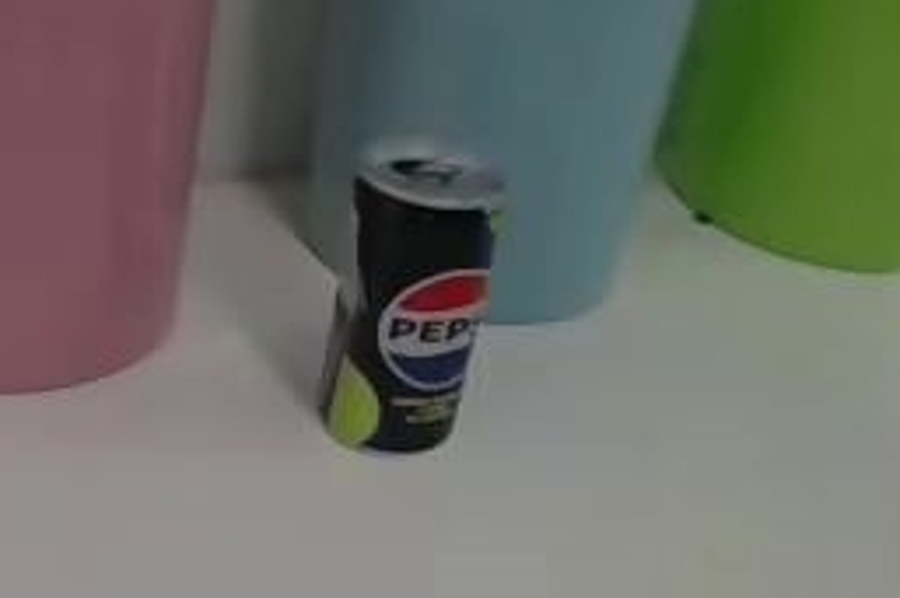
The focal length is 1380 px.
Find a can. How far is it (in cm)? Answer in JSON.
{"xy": [414, 288], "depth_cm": 46.2}
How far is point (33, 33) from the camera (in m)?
0.429
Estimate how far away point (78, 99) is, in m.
0.449
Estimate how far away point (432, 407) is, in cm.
49.0
